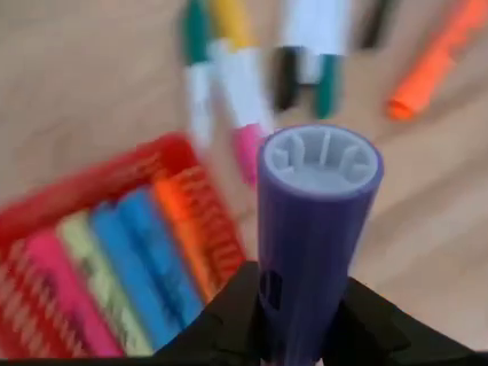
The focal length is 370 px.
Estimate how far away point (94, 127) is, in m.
0.21
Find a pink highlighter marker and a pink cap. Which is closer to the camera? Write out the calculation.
Pink highlighter marker: at (46, 251), depth ≈ 19.3 cm
Pink cap: at (248, 135), depth ≈ 22.7 cm
Comparison: 19.3 < 22.7
Closer: pink highlighter marker
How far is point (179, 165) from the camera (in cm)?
21.9
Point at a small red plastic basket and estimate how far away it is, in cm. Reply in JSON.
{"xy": [18, 317], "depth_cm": 18.0}
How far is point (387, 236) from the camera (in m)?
0.26
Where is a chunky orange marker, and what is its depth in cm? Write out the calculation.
Pixel: (461, 24)
Edges: (429, 47), (454, 64)
Size in pixels = √((454 − 429)² + (64 − 47)²) = 30 px
Physical size ≈ 2.0 cm
Depth = focal length × physical size / size in pixels = 370 × 2.0 / 30 = 24.7 cm
